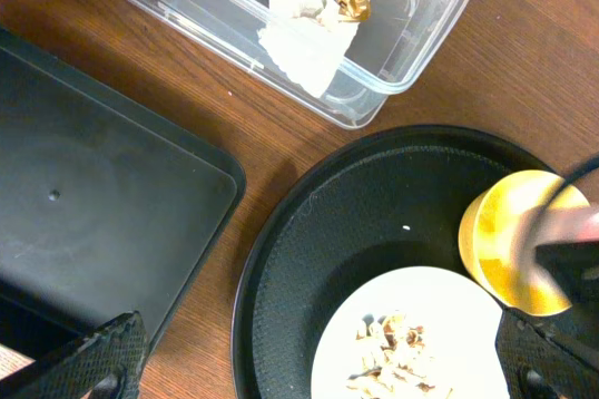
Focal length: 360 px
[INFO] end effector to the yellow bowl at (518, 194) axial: 8 inches.
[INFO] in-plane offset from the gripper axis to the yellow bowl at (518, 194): 7 inches to the right, 2 inches down.
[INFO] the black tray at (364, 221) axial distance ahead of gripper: 8 inches.
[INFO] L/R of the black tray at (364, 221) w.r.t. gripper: Right.
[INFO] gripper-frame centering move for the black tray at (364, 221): 1 inch to the right, 3 inches down.
